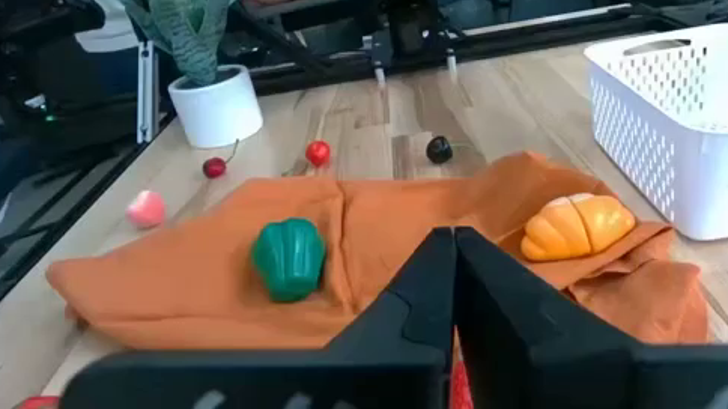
(1) Give me the side offset to the orange cloth at 172,295, measured from the fingertips. (in inches) Just the number. Count right as positive.
Solution: -6.6
(2) Relative to the claw's center line in the wrist camera, how far up or down is the orange cloth at 172,295, in inches? Just the number. Count up as positive.
Solution: -5.4
(3) How far in the gripper's pointing direction does the orange cloth at 172,295 lie beyond the fingertips, in inches? Just the number.
Solution: 6.7
